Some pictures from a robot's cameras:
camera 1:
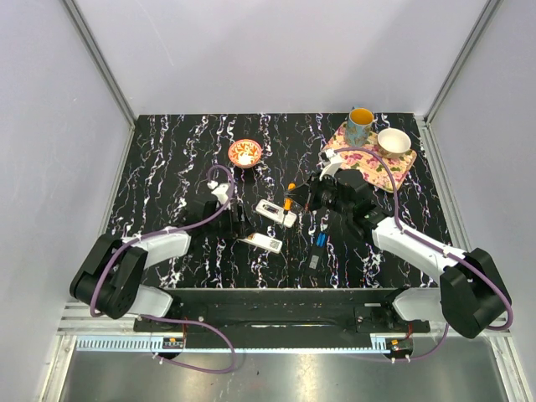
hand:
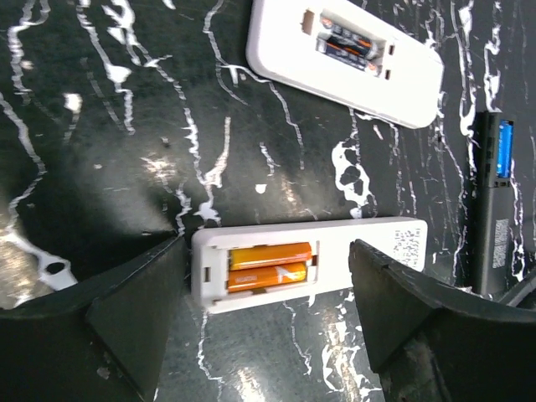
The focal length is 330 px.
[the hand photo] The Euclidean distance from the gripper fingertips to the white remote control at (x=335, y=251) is 0.045 metres.
